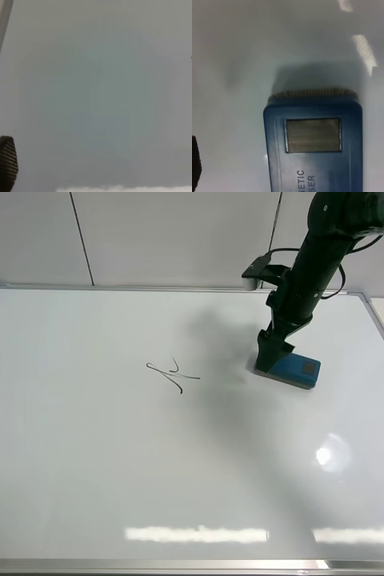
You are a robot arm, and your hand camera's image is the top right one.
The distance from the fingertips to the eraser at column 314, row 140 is 2.2 centimetres.
